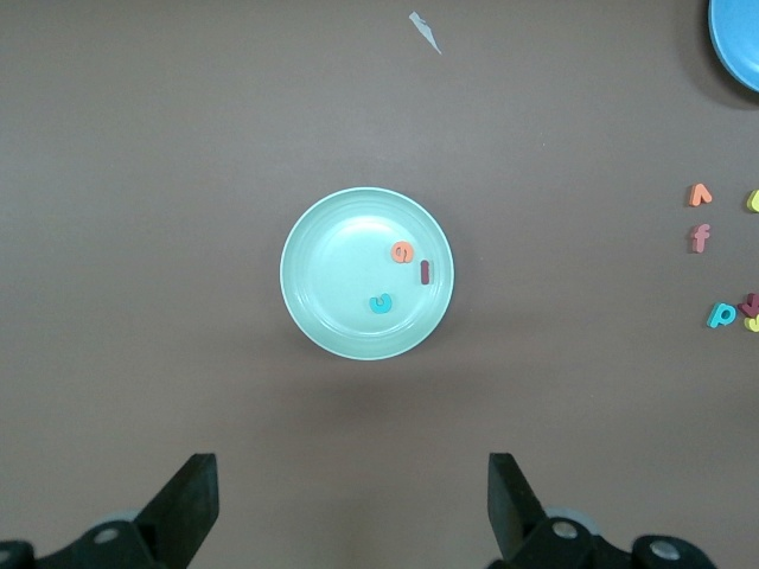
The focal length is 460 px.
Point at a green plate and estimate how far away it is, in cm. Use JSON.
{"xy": [357, 293], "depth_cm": 54.2}
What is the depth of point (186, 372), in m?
0.561
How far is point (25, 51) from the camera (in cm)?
51.4
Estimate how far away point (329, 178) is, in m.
0.531
